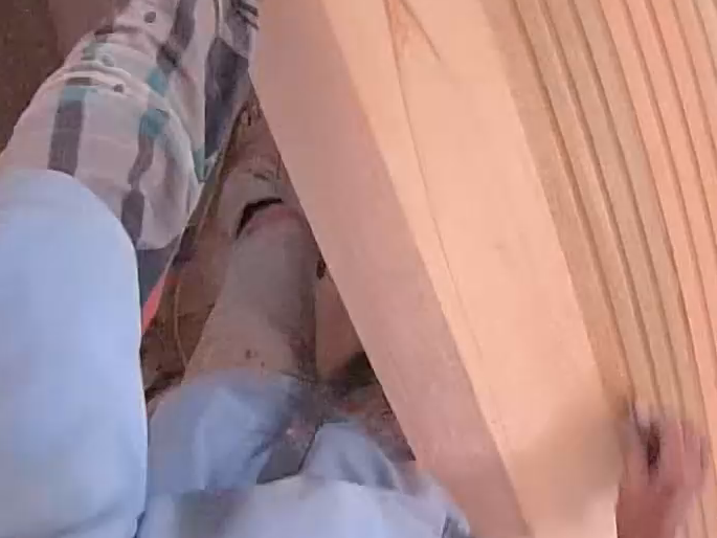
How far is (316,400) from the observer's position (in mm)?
560

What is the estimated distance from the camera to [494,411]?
52.6 cm

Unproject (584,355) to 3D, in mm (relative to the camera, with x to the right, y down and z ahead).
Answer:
(190, 75, 519)

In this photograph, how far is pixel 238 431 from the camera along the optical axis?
0.490 m

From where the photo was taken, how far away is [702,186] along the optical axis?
49.7 cm

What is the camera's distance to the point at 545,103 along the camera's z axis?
0.467 meters

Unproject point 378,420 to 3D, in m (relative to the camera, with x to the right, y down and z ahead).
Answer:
(0.016, 0.135, 0.564)

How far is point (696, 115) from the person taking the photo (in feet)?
1.573

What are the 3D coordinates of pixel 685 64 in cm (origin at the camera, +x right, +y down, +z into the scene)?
(27.0, -17.3, 46.8)

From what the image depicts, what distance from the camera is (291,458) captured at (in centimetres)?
48.0

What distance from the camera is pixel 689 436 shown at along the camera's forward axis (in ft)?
1.605

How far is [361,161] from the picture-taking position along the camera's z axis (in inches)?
18.48
